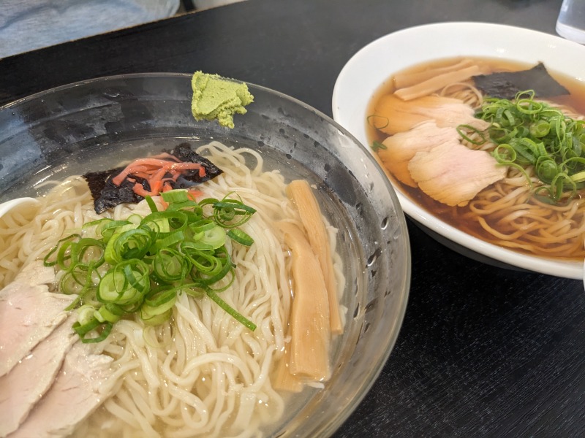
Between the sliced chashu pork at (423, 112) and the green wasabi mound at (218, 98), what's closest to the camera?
The green wasabi mound, by the look of it.
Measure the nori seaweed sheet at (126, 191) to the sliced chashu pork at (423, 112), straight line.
Around 17.8 centimeters.
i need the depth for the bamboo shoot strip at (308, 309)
21.5 centimeters or so.
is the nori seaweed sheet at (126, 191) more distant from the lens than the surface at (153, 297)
yes
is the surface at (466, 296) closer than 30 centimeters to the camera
yes
